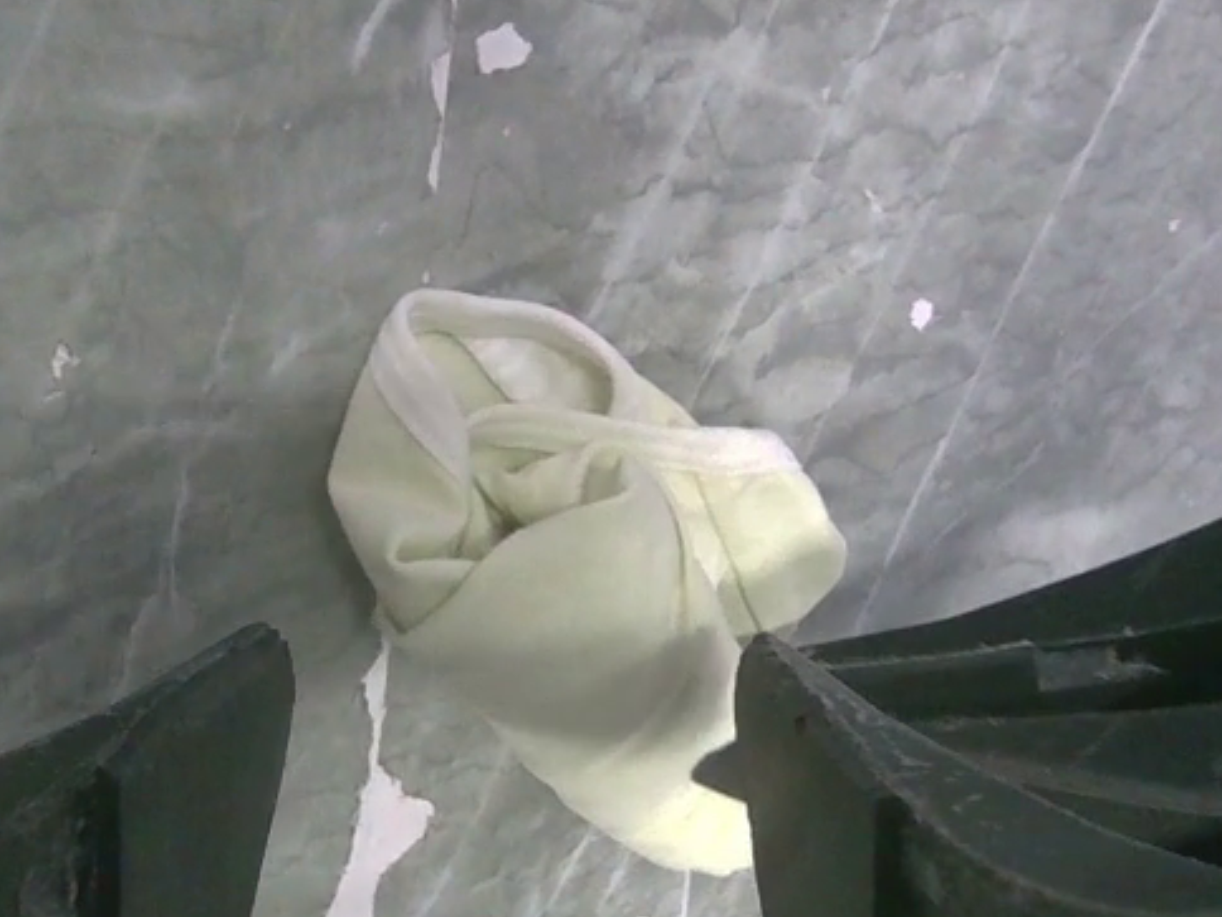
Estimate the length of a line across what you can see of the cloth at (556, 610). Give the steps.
True size ≈ 5.8 cm
Edge pixels: (491, 723), (676, 404)
Size in the image = √((676 - 491)² + (723 - 404)²) = 369 px
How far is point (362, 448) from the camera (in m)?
0.154
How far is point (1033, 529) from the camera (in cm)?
27.8
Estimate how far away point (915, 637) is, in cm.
17.9
